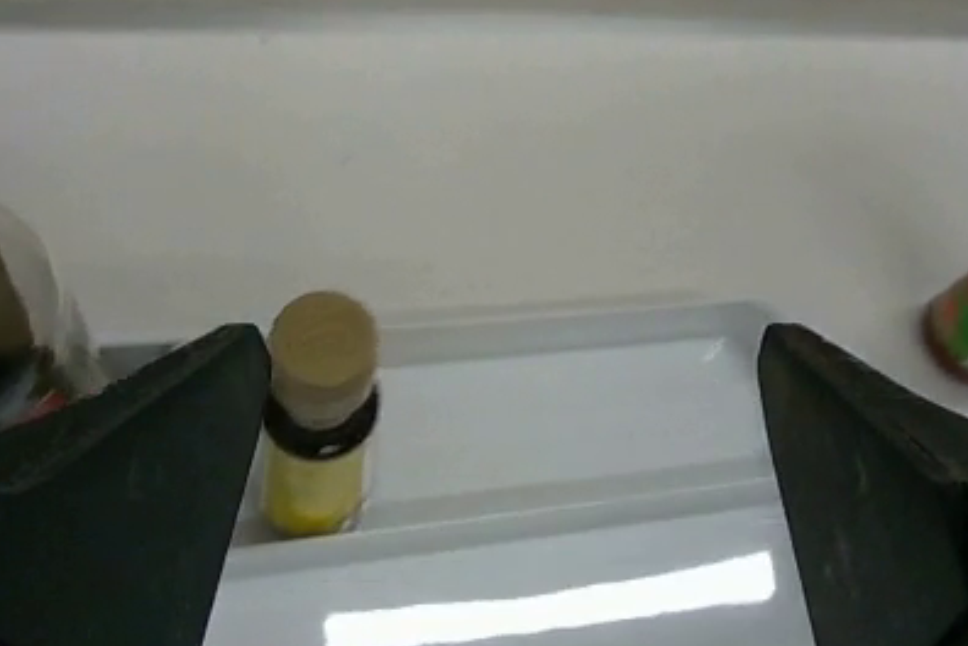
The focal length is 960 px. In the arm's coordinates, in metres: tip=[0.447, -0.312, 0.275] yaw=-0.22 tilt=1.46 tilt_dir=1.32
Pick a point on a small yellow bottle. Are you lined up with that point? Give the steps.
Small yellow bottle: pixel (321, 412)
Going straight down, the gripper lands at: (366, 643)
Gap right in the image: about -0.027 m
Gap up in the image: about 0.034 m
Image right, in the arm's axes = (cos(yaw), sin(yaw)) = (cos(-0.22), sin(-0.22)) = (0.976, -0.218)
Image up, in the arm's axes = (-sin(yaw), cos(yaw)) = (0.218, 0.976)
Move = gap right * image right + gap up * image up = -0.027 * (0.976, -0.218) + 0.034 * (0.218, 0.976) = (-0.019, 0.039) m
Goal = tip + move = (0.447, -0.312) + (-0.019, 0.039) = (0.428, -0.273) m
Length of the move = sqrt((-0.019)^2 + 0.039^2) = 0.043 m
Lined up (within 0.02 m)? 0.043 >= 0.02, so no
